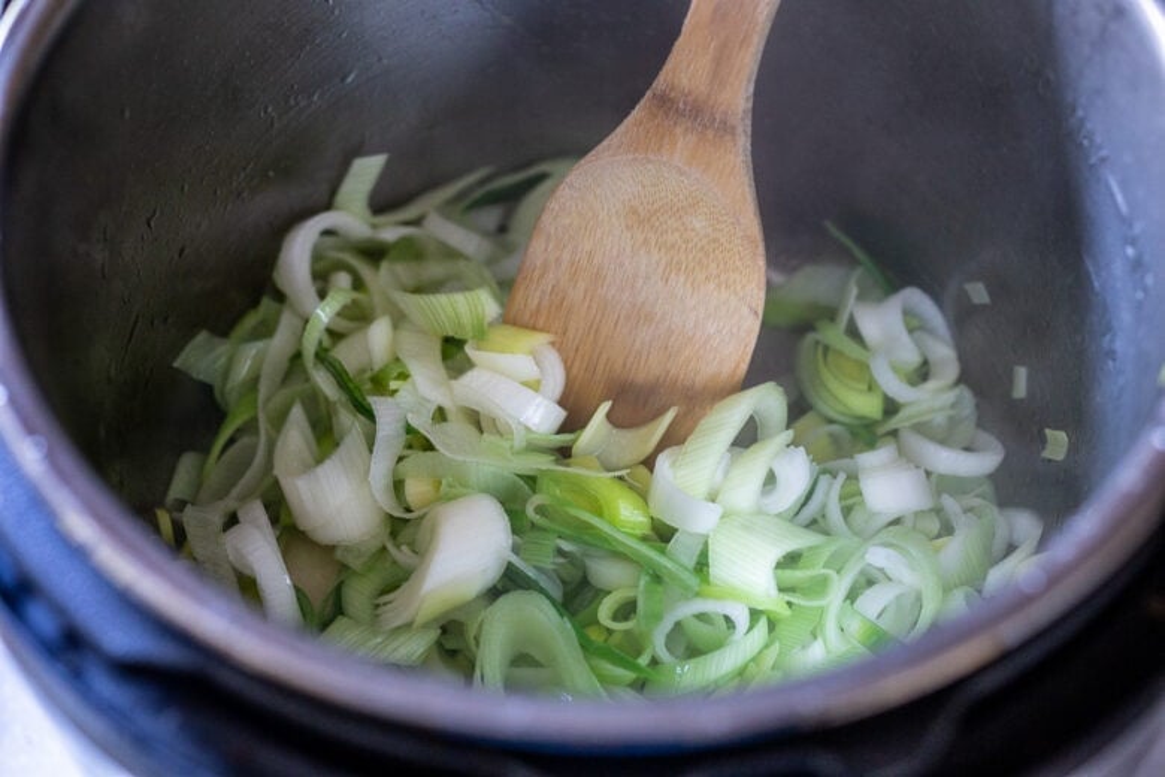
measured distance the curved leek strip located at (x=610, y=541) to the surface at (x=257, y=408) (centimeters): 9
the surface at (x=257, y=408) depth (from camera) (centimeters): 45
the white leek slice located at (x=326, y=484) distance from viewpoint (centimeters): 42
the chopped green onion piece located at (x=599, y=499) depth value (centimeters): 42
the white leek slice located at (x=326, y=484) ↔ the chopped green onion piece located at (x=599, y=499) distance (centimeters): 6
